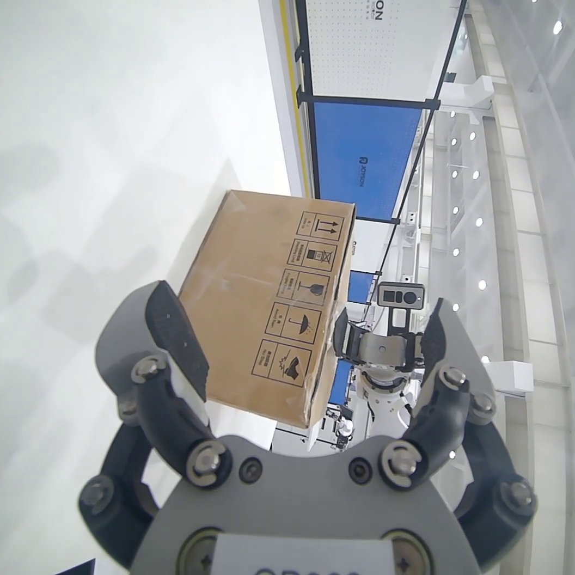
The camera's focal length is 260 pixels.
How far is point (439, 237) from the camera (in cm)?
662.6
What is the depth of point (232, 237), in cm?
28.3
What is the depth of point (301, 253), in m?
0.265
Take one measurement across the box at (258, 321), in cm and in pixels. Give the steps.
True span ≈ 23.1 cm
Endpoints: (245, 410), (278, 196)
Span in the image = √((278 − 245)² + (410 − 196)²) = 217 px
